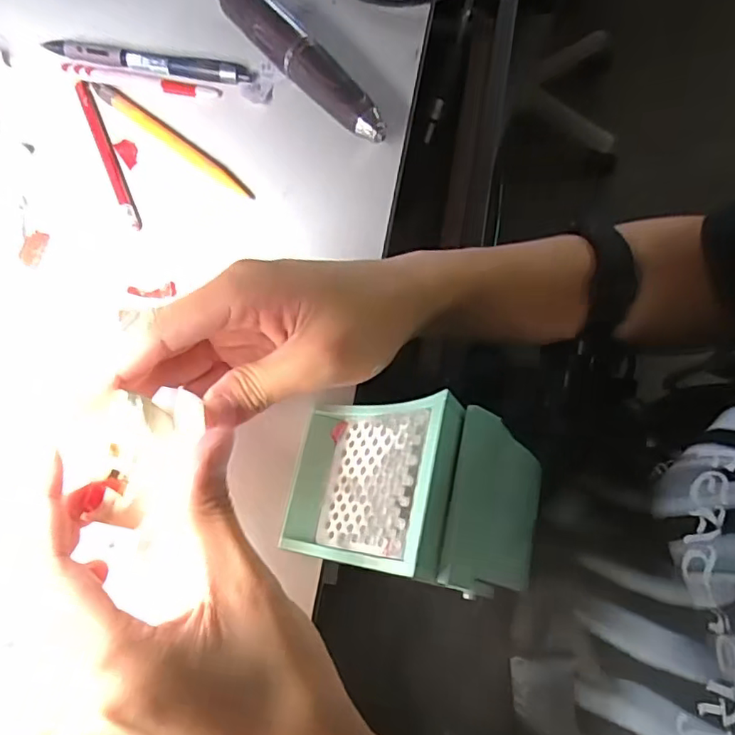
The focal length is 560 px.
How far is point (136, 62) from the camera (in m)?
0.364
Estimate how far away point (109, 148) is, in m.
0.348
